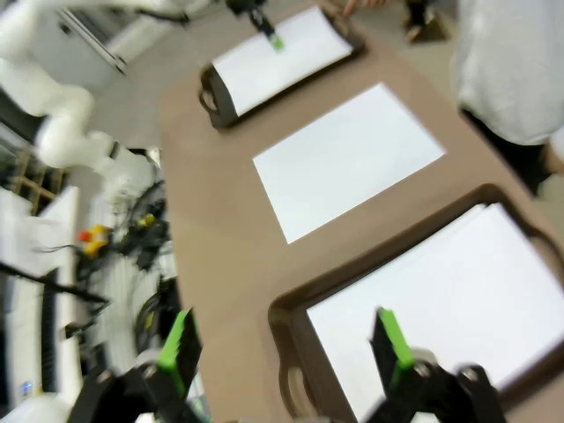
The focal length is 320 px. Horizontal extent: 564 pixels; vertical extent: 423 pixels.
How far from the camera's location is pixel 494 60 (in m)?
0.436

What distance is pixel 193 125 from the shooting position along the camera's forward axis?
0.764 meters

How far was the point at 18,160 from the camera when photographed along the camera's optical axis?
8.373 feet

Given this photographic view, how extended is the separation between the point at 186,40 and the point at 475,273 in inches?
151.68

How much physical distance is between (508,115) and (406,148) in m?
0.247

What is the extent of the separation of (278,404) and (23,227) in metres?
1.048

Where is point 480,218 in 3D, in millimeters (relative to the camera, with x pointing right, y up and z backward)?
(277, 3, -390)

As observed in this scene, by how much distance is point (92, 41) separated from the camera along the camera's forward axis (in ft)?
10.821

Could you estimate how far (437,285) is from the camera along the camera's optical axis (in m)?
0.384

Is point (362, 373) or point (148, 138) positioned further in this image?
point (148, 138)

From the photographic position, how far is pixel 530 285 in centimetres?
32.3

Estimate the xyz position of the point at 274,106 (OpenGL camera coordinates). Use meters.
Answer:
(-0.021, 0.251, -0.666)

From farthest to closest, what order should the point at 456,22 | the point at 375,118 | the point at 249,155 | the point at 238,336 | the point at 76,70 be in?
the point at 76,70, the point at 456,22, the point at 249,155, the point at 375,118, the point at 238,336

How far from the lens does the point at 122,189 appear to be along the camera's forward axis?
35.07 inches

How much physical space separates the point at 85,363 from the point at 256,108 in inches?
35.44

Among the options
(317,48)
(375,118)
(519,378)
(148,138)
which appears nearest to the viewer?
(519,378)

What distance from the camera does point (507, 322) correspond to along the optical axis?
322 millimetres

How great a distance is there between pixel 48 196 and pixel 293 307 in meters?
3.381

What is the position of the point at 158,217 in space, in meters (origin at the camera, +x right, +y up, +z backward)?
(-0.362, 0.011, -0.867)

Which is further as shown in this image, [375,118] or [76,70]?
[76,70]

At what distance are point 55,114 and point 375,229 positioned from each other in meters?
0.809

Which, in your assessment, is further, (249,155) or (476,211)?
(249,155)

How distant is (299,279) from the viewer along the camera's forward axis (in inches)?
18.87
